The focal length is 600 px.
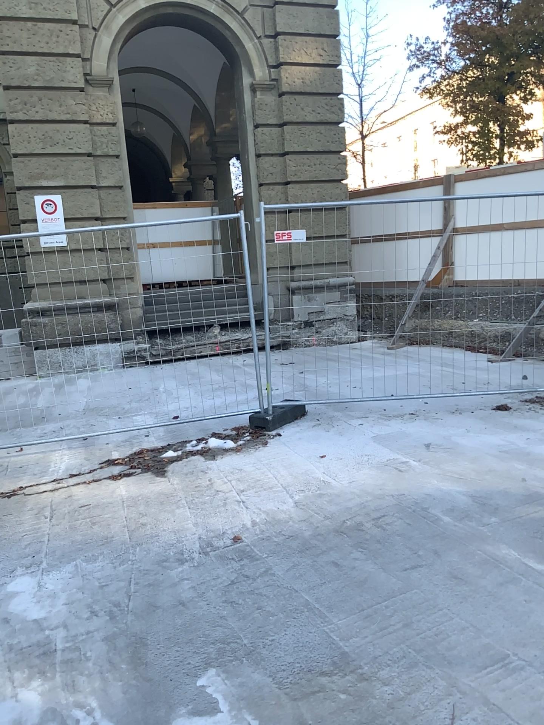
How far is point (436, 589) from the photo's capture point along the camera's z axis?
2.65 m

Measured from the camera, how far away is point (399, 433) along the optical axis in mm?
4973

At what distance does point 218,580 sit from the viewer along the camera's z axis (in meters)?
2.93

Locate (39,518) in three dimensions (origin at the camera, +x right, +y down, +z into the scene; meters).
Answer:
(-1.50, 1.07, 3.91)

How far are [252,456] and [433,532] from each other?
6.29 feet

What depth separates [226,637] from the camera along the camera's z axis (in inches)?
97.5

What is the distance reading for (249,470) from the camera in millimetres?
4473

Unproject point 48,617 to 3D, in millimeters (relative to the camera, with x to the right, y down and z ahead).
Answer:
(-1021, 1206, 2756)

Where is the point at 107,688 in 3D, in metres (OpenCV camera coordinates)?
(-0.61, 1.25, 2.25)

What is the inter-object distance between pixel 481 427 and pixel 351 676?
315 centimetres

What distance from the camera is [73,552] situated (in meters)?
3.38

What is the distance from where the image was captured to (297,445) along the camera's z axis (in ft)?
16.3

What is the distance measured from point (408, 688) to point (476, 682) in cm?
23

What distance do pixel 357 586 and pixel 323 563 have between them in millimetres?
276

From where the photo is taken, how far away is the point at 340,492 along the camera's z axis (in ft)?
12.6

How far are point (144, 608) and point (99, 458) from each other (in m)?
2.40

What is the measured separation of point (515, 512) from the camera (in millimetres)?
3293
